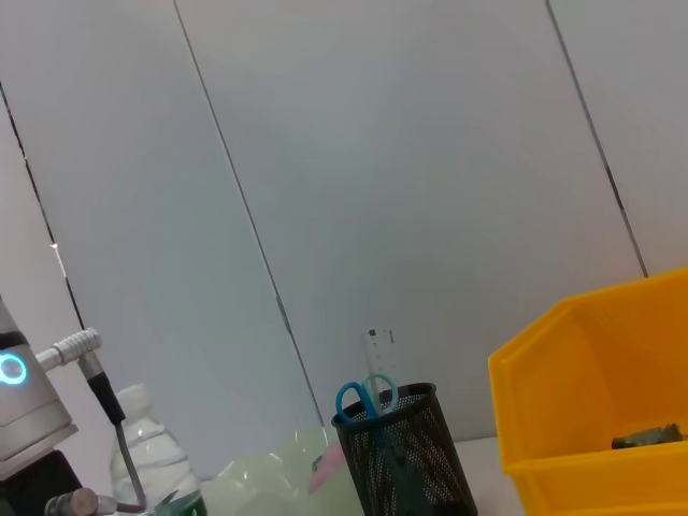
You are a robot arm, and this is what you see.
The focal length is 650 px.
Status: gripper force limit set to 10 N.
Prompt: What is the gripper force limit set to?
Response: The gripper force limit is set to 10 N.

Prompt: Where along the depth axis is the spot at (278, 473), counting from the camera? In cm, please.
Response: approximately 69.3cm

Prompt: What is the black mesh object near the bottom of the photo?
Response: A pen holder

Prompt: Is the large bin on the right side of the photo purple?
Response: No, the bin on the right is yellow-orange.

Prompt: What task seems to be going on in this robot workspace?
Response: Possibly picking or sorting items with a bin

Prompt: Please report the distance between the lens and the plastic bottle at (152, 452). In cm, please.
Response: approximately 48.8cm

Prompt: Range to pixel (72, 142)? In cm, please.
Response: approximately 95.1cm

